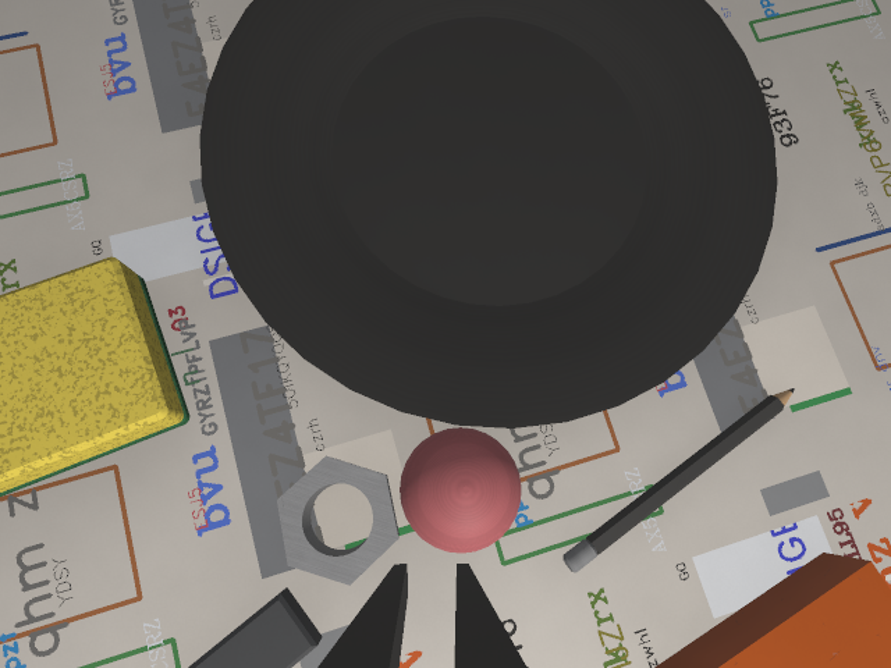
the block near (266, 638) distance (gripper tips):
8.1 cm
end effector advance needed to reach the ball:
3.4 cm
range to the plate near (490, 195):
26.6 cm
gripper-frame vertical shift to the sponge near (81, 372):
Up: 4.0 cm
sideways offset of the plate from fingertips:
Right: 1.9 cm
